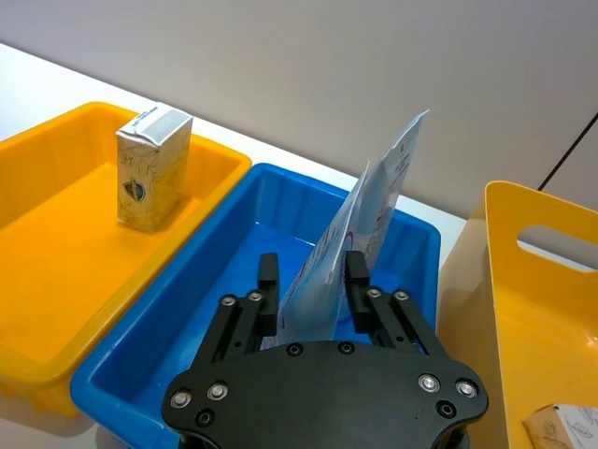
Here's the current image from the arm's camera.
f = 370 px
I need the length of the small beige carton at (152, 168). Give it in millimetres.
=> 113 millimetres
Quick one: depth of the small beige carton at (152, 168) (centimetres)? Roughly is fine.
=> 28 centimetres
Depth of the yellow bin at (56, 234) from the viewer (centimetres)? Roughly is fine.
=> 31 centimetres
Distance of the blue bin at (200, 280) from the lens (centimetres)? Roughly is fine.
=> 27 centimetres
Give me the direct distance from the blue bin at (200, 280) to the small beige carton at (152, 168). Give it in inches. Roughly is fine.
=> 4 inches
